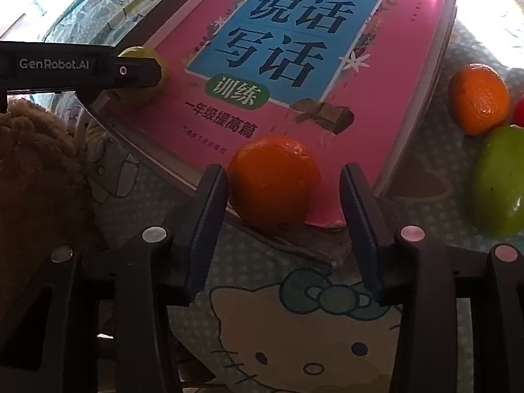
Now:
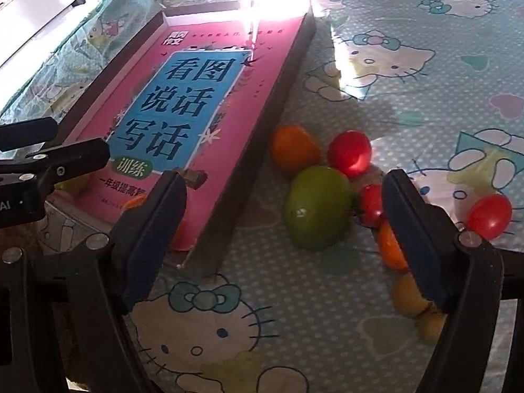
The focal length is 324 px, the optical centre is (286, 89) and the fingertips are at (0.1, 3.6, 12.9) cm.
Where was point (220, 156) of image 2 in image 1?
[373, 91]
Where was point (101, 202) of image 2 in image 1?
[186, 135]
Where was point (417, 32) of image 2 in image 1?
out of view
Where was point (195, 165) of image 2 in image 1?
[335, 99]
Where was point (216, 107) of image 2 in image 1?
[361, 26]
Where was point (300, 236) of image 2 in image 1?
[499, 219]
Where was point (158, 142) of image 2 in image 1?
[277, 61]
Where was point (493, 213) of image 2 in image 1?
out of view
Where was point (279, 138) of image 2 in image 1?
[472, 78]
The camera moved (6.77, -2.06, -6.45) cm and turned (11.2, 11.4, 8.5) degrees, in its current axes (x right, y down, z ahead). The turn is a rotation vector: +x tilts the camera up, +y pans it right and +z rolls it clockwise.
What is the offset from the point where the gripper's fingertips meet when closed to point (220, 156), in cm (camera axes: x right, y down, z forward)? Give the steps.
In image 1: (373, 91)
Lens distortion: small
Corrected for the turn = (373, 91) rotated by (-11.2, -11.4, -8.5) degrees = (312, 146)
Shift in x = 312 - 220 = 92 px
Pixels from centre = 312 - 286 = 26 px
Depth = (focal length · move right - pixels from centre · move ahead) / shift = (324 · 6.77 - 26 · (-6.45)) / 92 = (2193.48 - (-167.7)) / 92 = 2361.18 / 92 = 25.7 cm
Right of the camera ≈ -5.3 cm
Down from the camera ≈ 5.5 cm
Offset = (right, down, depth) - fingertips = (-5.3, 5.5, 25.7) - (0.1, 3.6, 12.9) = (-5.4, 1.9, 12.8) cm
Is that point where the fingertips would close? no
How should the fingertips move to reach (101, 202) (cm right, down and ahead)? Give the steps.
In image 1: (186, 135)
Lens distortion: too large to triangulate
Estimated depth ≈ 23.4 cm
Right of the camera ≈ -15.9 cm
Down from the camera ≈ 9.8 cm
Offset = (right, down, depth) - fingertips = (-15.9, 9.8, 23.4) - (0.1, 3.6, 12.9) = (-16.0, 6.2, 10.5) cm
Is that point where the fingertips would close? no
